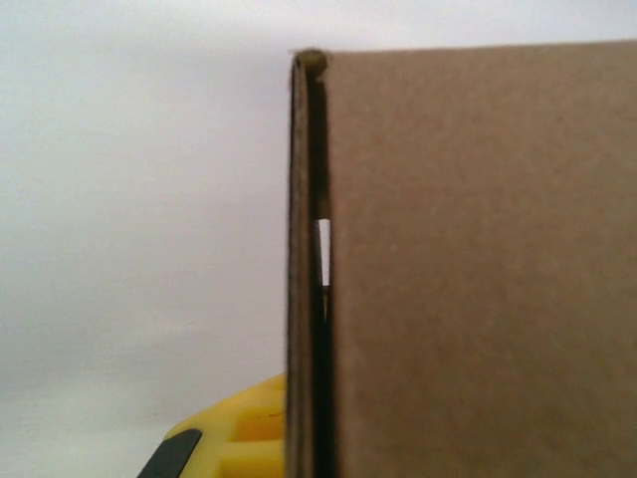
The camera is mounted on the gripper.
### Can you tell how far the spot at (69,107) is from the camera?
185 mm

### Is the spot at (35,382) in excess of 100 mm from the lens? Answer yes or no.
yes

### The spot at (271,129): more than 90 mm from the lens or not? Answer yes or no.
yes

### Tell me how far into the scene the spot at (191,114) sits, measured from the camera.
207 mm

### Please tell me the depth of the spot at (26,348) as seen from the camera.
151 mm

